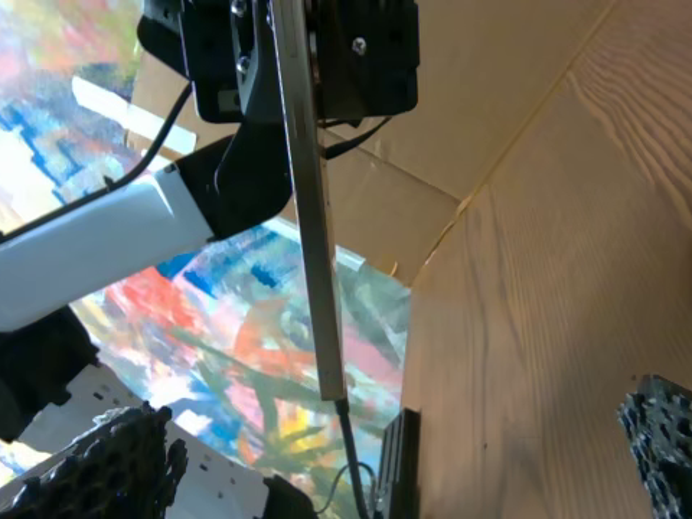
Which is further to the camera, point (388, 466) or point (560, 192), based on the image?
point (388, 466)

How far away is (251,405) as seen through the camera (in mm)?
1280

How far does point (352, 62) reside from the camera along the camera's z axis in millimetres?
181

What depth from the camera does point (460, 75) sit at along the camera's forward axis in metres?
0.71

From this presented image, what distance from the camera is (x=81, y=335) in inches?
14.90

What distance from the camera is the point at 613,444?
0.265ft

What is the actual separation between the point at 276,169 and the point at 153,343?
3.474ft

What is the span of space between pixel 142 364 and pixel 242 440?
1.186 feet

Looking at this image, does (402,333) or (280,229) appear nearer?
(280,229)

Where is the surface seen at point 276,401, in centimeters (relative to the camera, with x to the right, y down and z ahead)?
(-18.1, 37.5, 125.0)

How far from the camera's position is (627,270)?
1.144 ft

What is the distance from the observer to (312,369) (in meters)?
1.16

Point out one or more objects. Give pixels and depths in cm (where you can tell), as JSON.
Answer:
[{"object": "phone", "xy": [307, 216], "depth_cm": 13.8}, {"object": "hanging cable", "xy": [349, 447]}]

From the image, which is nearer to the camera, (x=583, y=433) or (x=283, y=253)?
(x=583, y=433)

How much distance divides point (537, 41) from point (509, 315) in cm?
42.4

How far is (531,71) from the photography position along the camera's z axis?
0.69 m

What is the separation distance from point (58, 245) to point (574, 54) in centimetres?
69.0

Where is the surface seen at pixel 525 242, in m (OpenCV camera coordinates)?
(0.213, -0.020, 0.540)
